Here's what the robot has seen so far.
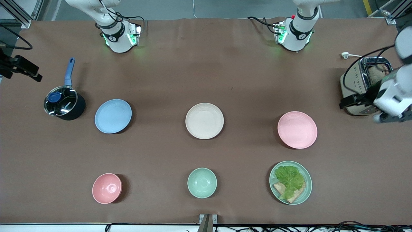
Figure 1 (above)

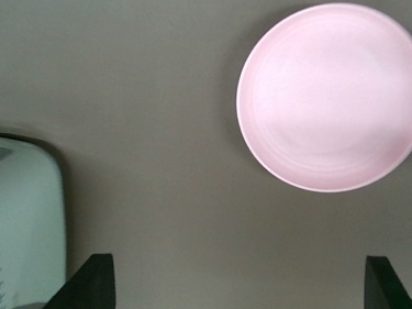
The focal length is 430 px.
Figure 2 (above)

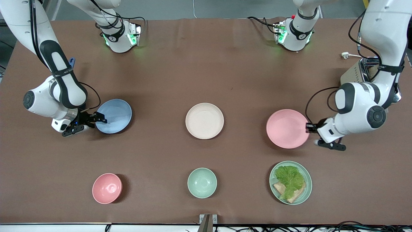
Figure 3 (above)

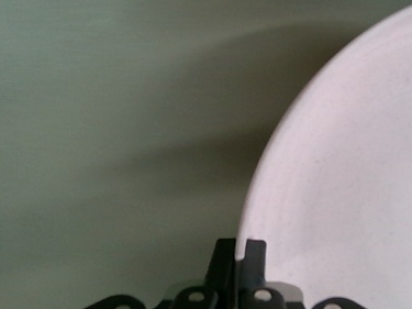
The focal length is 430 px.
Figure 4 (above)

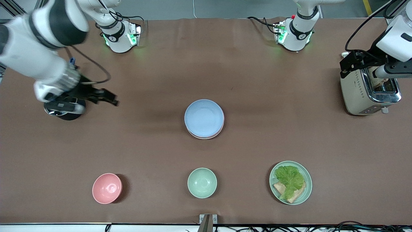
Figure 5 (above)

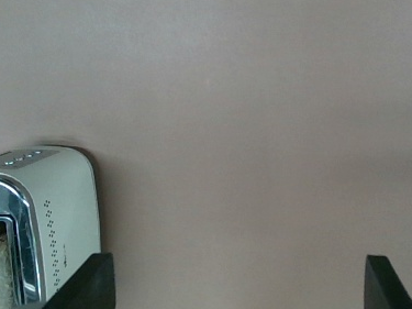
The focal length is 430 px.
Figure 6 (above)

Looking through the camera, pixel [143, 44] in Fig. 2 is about 44.9 centimeters away.
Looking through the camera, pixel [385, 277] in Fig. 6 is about 12.9 centimeters away.
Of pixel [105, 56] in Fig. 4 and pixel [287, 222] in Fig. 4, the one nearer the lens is pixel [287, 222] in Fig. 4.
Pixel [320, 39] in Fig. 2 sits 41.9 centimeters from the camera.
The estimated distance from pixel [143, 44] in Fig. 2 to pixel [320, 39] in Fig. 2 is 18.4 centimeters.
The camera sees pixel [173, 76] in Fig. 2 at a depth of 45.7 centimeters.
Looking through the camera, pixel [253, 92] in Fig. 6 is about 62.6 centimeters away.
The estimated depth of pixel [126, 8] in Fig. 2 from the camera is 43.8 centimeters.
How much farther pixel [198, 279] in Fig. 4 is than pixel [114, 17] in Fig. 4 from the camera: 5.1 centimeters.
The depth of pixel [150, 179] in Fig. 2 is 50.3 centimeters.
